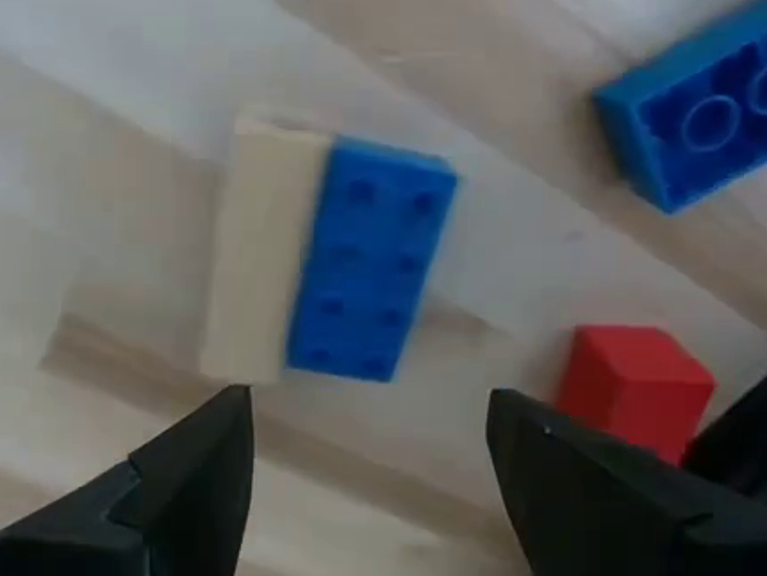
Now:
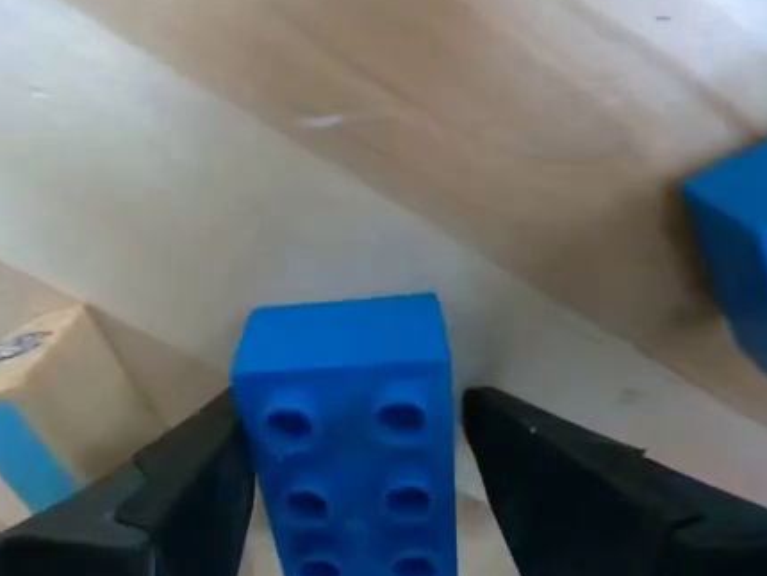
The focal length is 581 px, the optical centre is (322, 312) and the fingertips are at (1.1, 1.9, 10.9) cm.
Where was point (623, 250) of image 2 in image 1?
[565, 136]
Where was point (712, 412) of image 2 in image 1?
[624, 245]
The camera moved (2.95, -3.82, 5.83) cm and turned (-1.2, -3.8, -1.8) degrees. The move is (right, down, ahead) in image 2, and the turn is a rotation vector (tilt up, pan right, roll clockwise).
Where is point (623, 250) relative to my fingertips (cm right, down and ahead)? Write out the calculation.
Match in image 1: (565, 136)
Lens distortion: small
Without the rotation = (565, 136) rotated by (1.2, 3.8, 1.8) degrees = (619, 126)
Shift in y = 126 − 250 = -124 px
Pixels from centre = 126 − 312 = -186 px
Depth = (focal length × move down − pixels from centre × move ahead) / shift = (581 × (-3.82) − (-186) × 5.83) / (-124) = (-2219.42 − (-1084.38)) / (-124) = -1135.04 / (-124) = 9.2 cm
Right of the camera = (x − centre x) × depth / focal length = (623 − 322) × 9.2 / 581 = 4.8 cm
Down from the camera = (y − centre y) × depth / focal length = (250 − 312) × 9.2 / 581 = -1.0 cm
From the fingertips = (right, down, depth) − fingertips = (4.8, -1.0, 9.2) − (1.1, 1.9, 10.9) = (3.7, -2.9, -1.7) cm
Between the fingers? no
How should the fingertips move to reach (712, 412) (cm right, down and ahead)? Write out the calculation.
Match in image 1: (624, 245)
Lens distortion: small
Without the rotation = (624, 245) rotated by (1.2, 3.8, 1.8) degrees = (678, 240)
Shift in y = 240 − 412 = -172 px
Pixels from centre = 240 − 312 = -72 px
Depth = (focal length × move down − pixels from centre × move ahead) / shift = (581 × (-3.82) − (-72) × 5.83) / (-172) = (-2219.42 − (-419.76)) / (-172) = -1799.66 / (-172) = 10.5 cm
Right of the camera = (x − centre x) × depth / focal length = (712 − 322) × 10.5 / 581 = 7.0 cm
Down from the camera = (y − centre y) × depth / focal length = (412 − 312) × 10.5 / 581 = 1.8 cm
From the fingertips = (right, down, depth) − fingertips = (7.0, 1.8, 10.5) − (1.1, 1.9, 10.9) = (5.9, -0.1, -0.4) cm
Between the fingers? no
